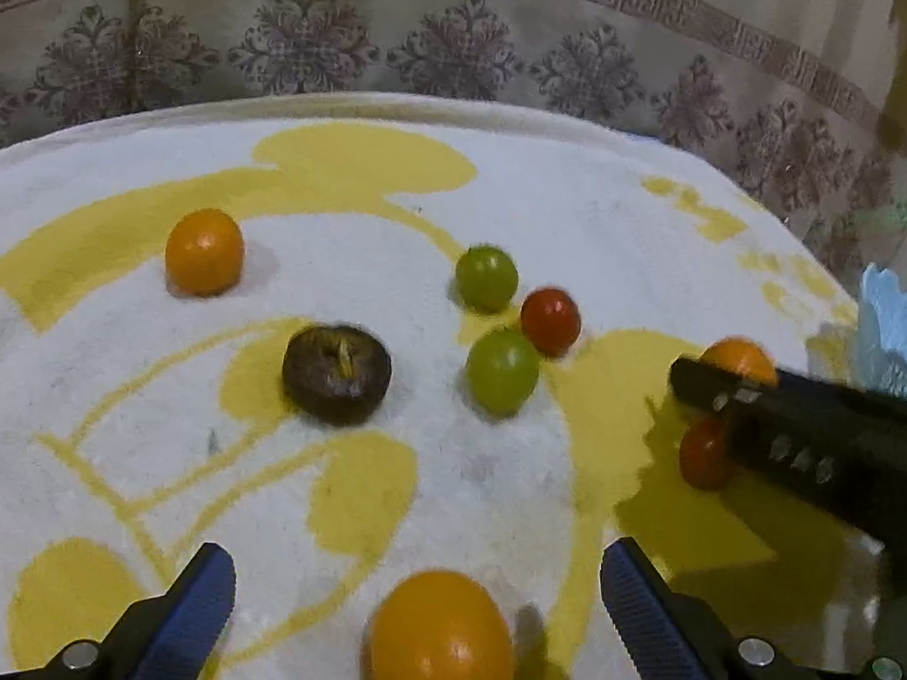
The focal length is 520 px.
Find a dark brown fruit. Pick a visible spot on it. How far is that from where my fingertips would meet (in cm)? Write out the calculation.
Where the fingertips would meet: pixel (415, 538), depth: about 13.1 cm
Dark brown fruit: pixel (336, 368), depth: about 17.3 cm
Ahead = object depth - fingertip depth = 17.3 - 13.1 = 4.2 cm
Right of the fingertips: about -2.7 cm
Down from the fingertips: about -4.7 cm
Distance = sqrt(ahead^2 + right^2 + down^2) = sqrt(4.2^2 + (-2.7)^2 + (-4.7)^2) = 6.9 cm
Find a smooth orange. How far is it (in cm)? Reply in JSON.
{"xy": [205, 246], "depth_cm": 20.2}
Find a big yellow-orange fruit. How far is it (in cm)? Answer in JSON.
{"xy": [439, 645], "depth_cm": 10.9}
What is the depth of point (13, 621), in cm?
11.1
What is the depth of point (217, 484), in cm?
15.9
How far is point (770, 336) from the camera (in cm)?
25.7
